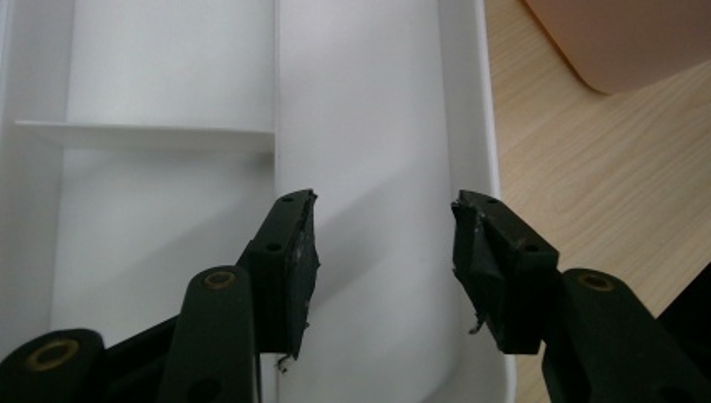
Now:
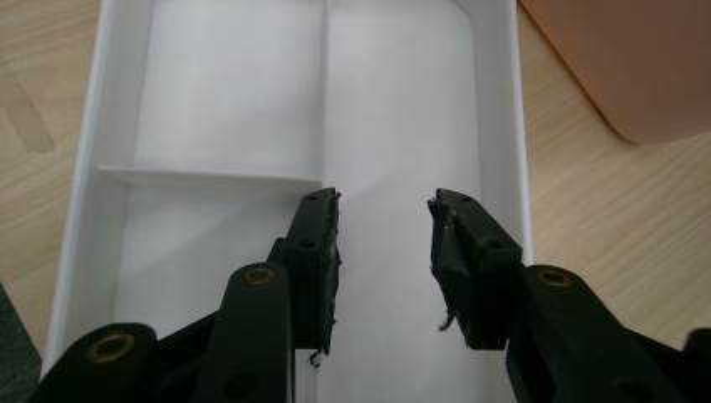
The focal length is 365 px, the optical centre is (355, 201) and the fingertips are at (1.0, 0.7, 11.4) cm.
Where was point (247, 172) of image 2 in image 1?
[197, 129]
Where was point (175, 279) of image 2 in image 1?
[121, 252]
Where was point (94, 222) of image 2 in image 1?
[18, 186]
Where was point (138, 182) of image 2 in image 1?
[73, 139]
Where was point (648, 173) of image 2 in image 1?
[616, 123]
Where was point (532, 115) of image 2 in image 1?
[498, 66]
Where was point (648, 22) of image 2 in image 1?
out of view
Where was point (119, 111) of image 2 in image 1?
[42, 58]
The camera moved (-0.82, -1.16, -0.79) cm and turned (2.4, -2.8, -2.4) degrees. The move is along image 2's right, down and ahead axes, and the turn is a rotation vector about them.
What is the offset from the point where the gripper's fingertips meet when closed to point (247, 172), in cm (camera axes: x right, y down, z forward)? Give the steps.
In image 1: (197, 129)
Lens distortion: small
Corrected for the turn = (197, 129) rotated by (-2.4, 2.8, 2.4) degrees = (222, 140)
Shift in y = 140 - 172 = -32 px
Pixels from centre = 140 - 201 = -61 px
Depth = (focal length × move down - pixels from centre × move ahead) / shift = (365 × (-1.16) - (-61) × (-0.79)) / (-32) = (-423.4 - 48.19) / (-32) = -471.59 / (-32) = 14.7 cm
Right of the camera = (x - centre x) × depth / focal length = (247 - 355) × 14.7 / 365 = -4.3 cm
Down from the camera = (y - centre y) × depth / focal length = (172 - 201) × 14.7 / 365 = -1.2 cm
From the fingertips = (right, down, depth) - fingertips = (-4.3, -1.2, 14.7) - (1.0, 0.7, 11.4) = (-5.3, -1.9, 3.3) cm
Between the fingers? no
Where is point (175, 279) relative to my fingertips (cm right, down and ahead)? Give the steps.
In image 1: (121, 252)
Lens distortion: small
Corrected for the turn = (121, 252) rotated by (-2.4, 2.8, 2.4) degrees = (142, 257)
Shift in x = 142 - 175 = -33 px
Pixels from centre = 142 - 355 = -213 px
Depth = (focal length × move right - pixels from centre × move ahead) / shift = (365 × (-0.82) - (-213) × (-0.79)) / (-33) = (-299.3 - 168.27) / (-33) = -467.57 / (-33) = 14.2 cm
Right of the camera = (x - centre x) × depth / focal length = (175 - 355) × 14.2 / 365 = -7.0 cm
Down from the camera = (y - centre y) × depth / focal length = (279 - 201) × 14.2 / 365 = 3.0 cm
From the fingertips = (right, down, depth) - fingertips = (-7.0, 3.0, 14.2) - (1.0, 0.7, 11.4) = (-8.0, 2.3, 2.8) cm
Between the fingers? no
